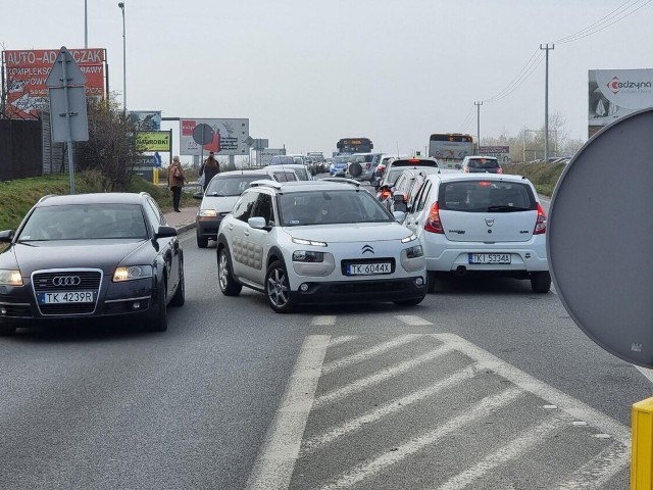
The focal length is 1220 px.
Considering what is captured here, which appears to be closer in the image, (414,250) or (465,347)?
(465,347)

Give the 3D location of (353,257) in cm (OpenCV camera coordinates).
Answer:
(29, 14, 1313)

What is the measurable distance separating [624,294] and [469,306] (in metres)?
10.1

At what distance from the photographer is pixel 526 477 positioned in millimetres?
5922

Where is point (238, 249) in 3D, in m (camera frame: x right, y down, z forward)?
(-1.09, 0.06, 15.10)

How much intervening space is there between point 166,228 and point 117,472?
7.02 meters

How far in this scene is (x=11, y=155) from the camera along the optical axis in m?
34.5

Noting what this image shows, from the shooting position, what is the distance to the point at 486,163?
183ft

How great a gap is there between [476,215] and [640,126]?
1124cm

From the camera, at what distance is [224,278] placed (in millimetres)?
15694

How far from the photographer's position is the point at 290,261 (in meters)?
13.2

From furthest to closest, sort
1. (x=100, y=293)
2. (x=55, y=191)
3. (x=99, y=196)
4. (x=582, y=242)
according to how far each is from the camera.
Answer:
(x=55, y=191) → (x=99, y=196) → (x=100, y=293) → (x=582, y=242)

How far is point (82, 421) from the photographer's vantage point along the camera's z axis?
301 inches

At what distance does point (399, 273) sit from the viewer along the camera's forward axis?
43.5 feet

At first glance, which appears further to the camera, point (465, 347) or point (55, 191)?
point (55, 191)

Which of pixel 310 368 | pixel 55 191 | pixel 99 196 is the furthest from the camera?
pixel 55 191

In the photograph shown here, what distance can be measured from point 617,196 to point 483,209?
11.3 metres

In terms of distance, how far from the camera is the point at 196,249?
82.1ft

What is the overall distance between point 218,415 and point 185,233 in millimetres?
22593

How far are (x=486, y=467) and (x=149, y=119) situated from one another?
6012 centimetres

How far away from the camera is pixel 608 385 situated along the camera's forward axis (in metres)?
8.50

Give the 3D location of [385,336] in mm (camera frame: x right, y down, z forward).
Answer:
(541, 842, 11280)

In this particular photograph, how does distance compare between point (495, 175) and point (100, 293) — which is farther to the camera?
point (495, 175)
